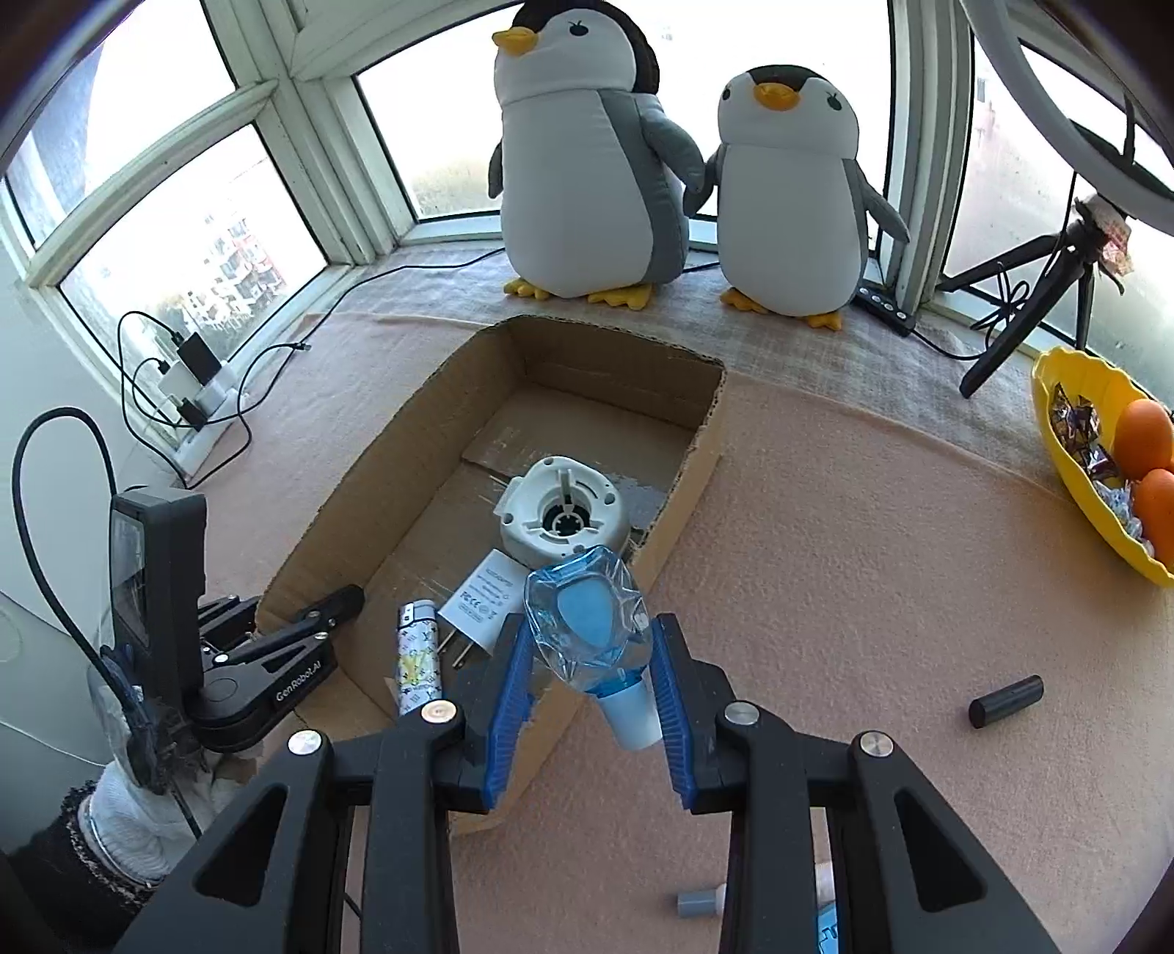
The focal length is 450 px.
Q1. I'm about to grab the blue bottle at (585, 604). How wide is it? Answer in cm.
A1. Somewhere near 2.5 cm.

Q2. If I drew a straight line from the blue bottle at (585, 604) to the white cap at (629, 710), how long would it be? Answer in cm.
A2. It's about 3.2 cm.

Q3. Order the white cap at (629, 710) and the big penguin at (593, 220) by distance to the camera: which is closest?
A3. The white cap sits closer.

